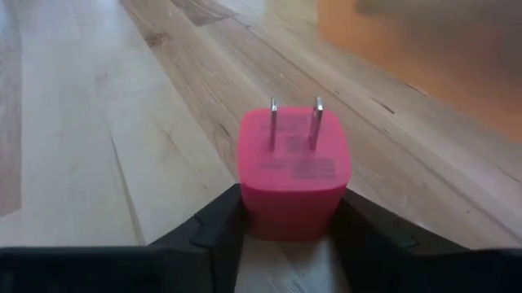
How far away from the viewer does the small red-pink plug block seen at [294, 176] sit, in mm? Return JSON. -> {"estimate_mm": 76}
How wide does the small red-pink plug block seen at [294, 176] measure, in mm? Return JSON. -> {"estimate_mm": 33}
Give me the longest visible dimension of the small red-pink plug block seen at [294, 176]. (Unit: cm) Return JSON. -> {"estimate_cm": 4.9}
